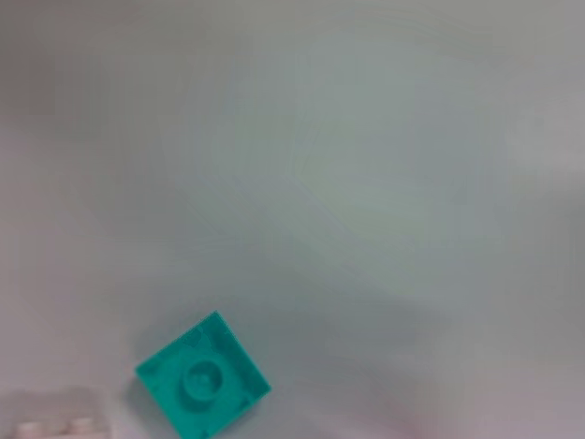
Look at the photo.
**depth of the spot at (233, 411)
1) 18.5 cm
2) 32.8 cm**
1

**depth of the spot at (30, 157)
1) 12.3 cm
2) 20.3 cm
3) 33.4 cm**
2

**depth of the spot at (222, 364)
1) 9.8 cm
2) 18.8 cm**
2

